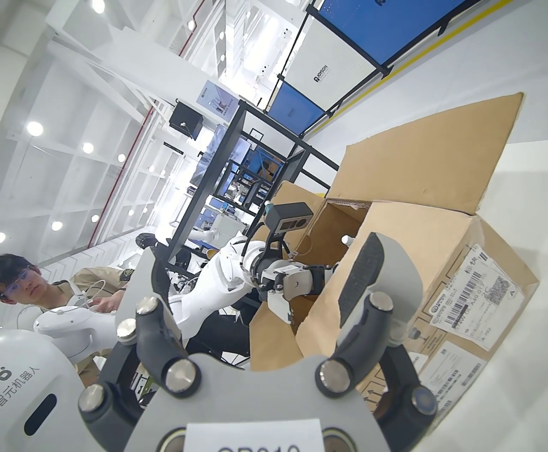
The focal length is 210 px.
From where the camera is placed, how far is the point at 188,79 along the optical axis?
300.1 centimetres

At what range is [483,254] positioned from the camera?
175 millimetres

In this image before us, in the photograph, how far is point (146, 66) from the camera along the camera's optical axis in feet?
9.515

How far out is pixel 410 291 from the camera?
7.5 centimetres

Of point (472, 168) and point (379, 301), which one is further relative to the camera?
point (472, 168)

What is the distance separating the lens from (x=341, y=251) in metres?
0.502

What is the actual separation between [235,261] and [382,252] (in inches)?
14.21

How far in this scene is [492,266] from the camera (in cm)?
18.0

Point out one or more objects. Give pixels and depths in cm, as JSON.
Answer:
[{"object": "box", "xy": [428, 257], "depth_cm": 18.9}]

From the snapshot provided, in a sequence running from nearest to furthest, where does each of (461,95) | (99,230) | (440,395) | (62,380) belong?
1. (440,395)
2. (62,380)
3. (461,95)
4. (99,230)

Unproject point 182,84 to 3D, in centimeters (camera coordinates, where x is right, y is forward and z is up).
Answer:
(-130.2, 301.0, 213.1)

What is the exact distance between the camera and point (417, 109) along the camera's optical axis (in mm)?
1580

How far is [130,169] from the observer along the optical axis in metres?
4.630

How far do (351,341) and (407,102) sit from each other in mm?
2388

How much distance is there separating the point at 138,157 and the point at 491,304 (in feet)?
18.623

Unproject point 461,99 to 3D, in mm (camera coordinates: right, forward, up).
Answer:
(1278, 1229, 833)

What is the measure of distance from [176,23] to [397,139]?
5315 mm

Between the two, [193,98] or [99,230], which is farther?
[99,230]
